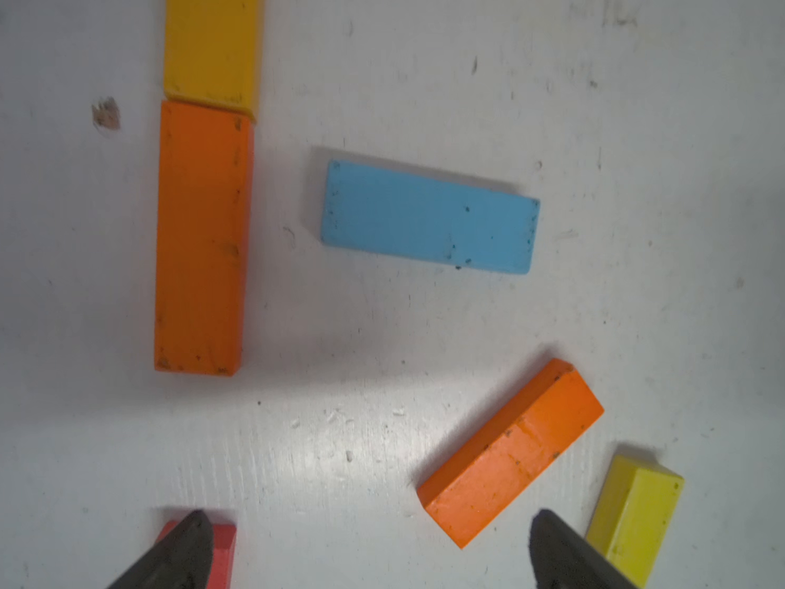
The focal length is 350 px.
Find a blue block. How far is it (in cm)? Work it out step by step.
Location: (396, 213)
Endpoints: (325, 200), (534, 235)
Apparent span = √((534 − 325)² + (235 − 200)²) = 212 px
Physical span ≈ 8.4 cm
Distance = focal length × physical span ÷ apparent span = 350 × 8.4 ÷ 212 = 13.9 cm
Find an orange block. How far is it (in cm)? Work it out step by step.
Location: (554, 409)
Endpoints: (436, 522), (583, 380)
Apparent span = √((583 − 436)² + (522 − 380)²) = 204 px
Physical span ≈ 8.7 cm
Distance = focal length × physical span ÷ apparent span = 350 × 8.7 ÷ 204 = 14.9 cm
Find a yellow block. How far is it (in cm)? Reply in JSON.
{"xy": [638, 499], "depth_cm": 16.8}
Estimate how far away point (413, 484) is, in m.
0.167
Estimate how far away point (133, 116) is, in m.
0.132
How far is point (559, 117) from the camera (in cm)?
15.2
